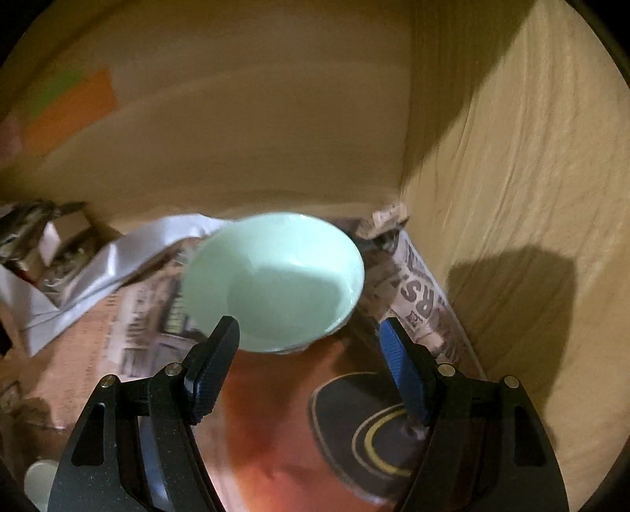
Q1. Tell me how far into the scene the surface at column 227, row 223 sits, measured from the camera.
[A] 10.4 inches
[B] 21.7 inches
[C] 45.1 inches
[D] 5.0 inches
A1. [A]

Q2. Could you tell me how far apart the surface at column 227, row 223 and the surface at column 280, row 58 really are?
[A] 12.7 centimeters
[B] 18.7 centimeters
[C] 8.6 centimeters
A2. [B]

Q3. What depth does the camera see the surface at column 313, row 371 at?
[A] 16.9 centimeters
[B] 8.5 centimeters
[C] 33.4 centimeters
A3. [A]

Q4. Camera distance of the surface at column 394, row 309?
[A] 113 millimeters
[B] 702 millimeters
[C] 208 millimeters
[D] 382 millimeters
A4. [C]

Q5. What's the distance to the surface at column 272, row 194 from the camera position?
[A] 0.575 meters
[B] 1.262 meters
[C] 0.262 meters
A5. [C]

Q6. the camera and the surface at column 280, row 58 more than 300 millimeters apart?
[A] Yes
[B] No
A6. [B]

